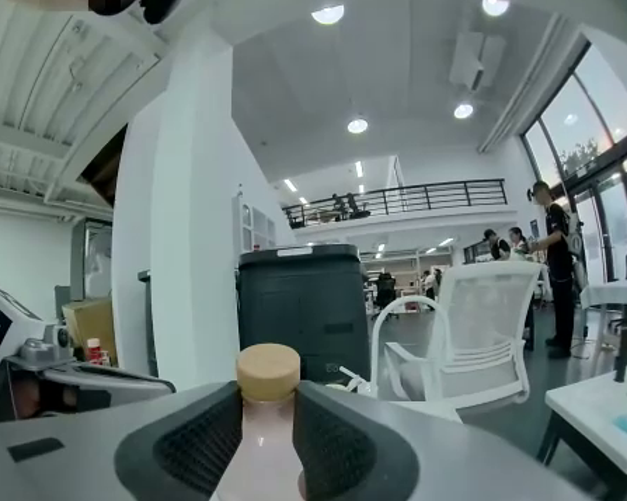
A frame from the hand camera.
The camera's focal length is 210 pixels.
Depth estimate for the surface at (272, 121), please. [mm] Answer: 4779 mm
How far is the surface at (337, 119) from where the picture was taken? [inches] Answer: 200.8 in
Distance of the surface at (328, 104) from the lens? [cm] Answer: 466.7 cm
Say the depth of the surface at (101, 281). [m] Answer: 1.437 m
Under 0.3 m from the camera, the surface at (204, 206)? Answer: No
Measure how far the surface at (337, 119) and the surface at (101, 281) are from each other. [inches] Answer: 227.0 in
